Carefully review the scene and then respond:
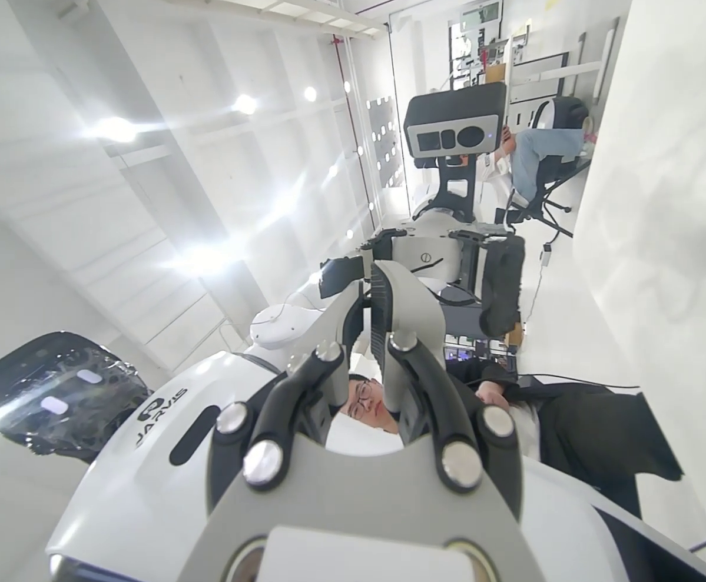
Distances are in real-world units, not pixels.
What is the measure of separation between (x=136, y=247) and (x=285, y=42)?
144.31 inches

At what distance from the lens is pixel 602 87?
182.3 centimetres

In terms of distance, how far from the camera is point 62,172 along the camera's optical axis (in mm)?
2103

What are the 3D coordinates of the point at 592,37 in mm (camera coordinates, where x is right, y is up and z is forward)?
(1973, 2089, 1928)

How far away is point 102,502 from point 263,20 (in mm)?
5153

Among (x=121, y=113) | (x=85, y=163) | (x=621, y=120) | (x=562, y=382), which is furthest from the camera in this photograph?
(x=121, y=113)

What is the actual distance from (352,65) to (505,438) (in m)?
6.75

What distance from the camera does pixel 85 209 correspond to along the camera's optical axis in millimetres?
2248

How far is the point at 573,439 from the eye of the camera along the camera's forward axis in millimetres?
695

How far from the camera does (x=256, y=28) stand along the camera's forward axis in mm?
3397

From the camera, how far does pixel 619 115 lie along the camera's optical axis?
297 mm

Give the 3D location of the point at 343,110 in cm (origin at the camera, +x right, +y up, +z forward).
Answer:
(-17.2, 362.1, 504.9)

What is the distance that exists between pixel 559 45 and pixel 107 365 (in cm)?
443.5

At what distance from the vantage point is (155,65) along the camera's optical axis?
2.59m

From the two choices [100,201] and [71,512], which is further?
[100,201]

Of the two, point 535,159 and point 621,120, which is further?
point 535,159

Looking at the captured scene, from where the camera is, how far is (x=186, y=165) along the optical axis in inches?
115.29

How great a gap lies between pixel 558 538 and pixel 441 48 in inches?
259.32

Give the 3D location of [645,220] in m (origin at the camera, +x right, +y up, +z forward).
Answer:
(0.296, 0.071, 0.244)

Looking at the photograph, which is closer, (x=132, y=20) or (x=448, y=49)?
(x=132, y=20)

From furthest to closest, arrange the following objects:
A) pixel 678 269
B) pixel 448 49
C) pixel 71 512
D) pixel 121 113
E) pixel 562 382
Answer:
pixel 448 49, pixel 121 113, pixel 562 382, pixel 71 512, pixel 678 269

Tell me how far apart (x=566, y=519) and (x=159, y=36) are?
4196mm

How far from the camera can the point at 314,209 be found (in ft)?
15.21
